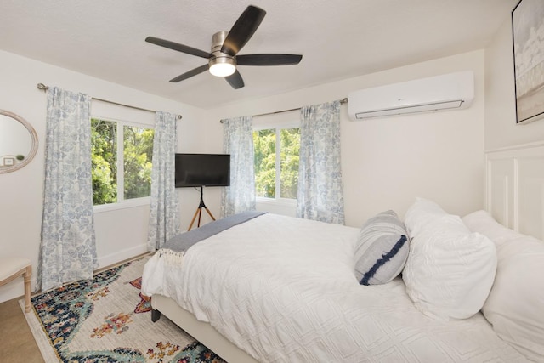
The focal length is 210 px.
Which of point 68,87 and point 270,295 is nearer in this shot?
point 270,295

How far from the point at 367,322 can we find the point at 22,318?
2.88 meters

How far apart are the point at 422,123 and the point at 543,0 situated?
1316 millimetres

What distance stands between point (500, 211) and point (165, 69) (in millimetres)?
3388

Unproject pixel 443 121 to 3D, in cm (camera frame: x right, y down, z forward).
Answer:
(184, -65, 230)

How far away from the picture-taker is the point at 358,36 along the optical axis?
6.24 feet

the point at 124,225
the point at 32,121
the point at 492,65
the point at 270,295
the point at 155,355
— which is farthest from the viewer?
the point at 124,225

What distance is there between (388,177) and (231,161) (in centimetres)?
246

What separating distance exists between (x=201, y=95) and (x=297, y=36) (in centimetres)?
205

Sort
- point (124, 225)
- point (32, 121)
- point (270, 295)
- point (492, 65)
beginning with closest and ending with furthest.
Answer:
point (270, 295) → point (492, 65) → point (32, 121) → point (124, 225)

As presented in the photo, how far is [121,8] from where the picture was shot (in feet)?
5.11

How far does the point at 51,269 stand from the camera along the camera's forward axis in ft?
7.71

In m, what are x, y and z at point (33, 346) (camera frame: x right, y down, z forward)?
(-1.80, 1.24, 1.61)

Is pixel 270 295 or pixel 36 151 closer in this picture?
pixel 270 295

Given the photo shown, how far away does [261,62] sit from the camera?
1.77 meters

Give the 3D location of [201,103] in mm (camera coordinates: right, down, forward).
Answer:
(-1273, -1403, 3840)

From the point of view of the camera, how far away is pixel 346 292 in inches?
45.1

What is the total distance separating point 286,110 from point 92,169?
2.79 m

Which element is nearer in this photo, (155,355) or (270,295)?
(270,295)

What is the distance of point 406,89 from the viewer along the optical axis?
2.24 metres

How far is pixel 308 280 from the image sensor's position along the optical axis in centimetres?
126

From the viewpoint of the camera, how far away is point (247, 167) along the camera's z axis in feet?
11.9

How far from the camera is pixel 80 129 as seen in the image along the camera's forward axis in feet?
8.34
